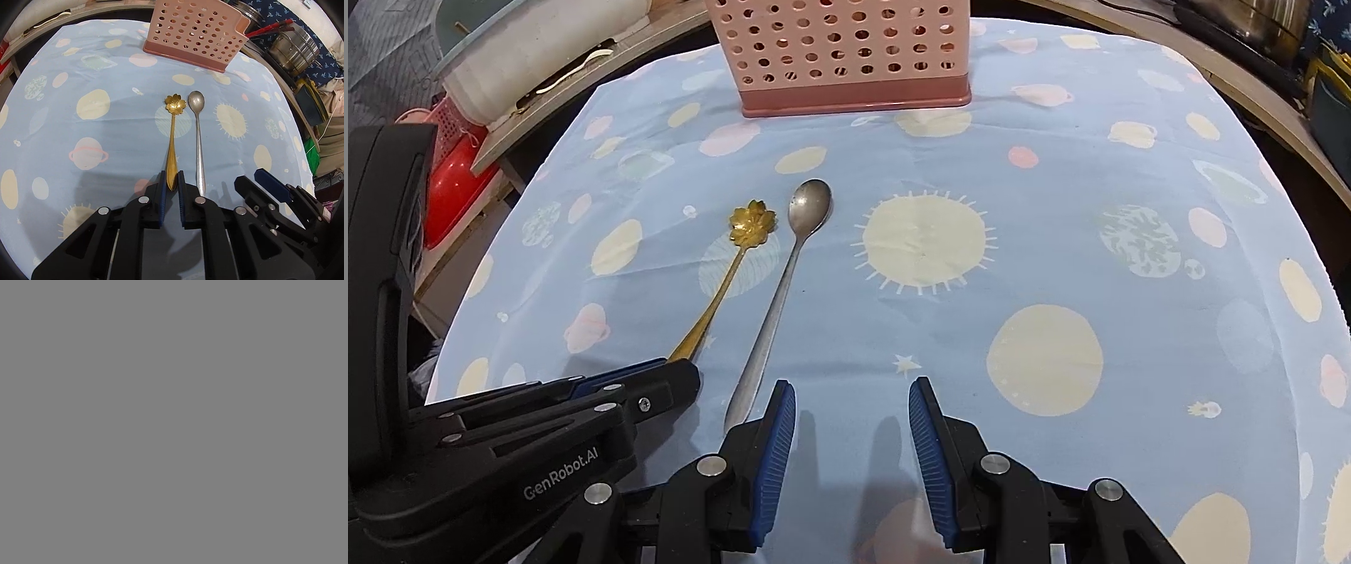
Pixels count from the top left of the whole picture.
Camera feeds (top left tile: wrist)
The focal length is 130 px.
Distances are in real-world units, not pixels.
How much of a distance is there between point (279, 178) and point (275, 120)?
139 mm

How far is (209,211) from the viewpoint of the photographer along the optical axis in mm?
67

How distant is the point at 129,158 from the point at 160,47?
0.206 meters

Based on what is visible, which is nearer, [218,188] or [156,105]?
[218,188]

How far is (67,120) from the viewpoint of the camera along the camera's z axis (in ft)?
0.389

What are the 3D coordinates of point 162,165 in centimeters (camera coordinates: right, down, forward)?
(-1.0, 2.6, 13.3)

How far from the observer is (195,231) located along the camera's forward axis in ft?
0.365

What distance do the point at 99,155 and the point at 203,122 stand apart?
13.4 centimetres

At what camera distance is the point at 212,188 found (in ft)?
0.447

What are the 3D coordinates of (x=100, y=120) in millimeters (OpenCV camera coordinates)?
(-81, -22, 133)

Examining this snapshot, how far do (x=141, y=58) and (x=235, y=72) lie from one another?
227 mm

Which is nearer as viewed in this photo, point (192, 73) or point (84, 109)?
point (84, 109)

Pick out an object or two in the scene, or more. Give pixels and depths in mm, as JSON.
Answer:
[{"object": "long silver spoon", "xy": [198, 137], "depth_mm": 160}, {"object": "blue planet-print tablecloth", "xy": [86, 120], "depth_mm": 127}, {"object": "pink perforated utensil holder", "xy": [193, 36], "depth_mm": 179}, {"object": "flower-shaped bowl", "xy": [175, 105], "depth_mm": 164}]

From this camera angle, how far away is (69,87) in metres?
0.133

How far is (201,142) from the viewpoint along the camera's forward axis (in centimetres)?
15.9

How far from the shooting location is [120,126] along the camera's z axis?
13.7 centimetres

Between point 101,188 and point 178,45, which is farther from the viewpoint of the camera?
point 178,45

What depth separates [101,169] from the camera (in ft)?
0.371
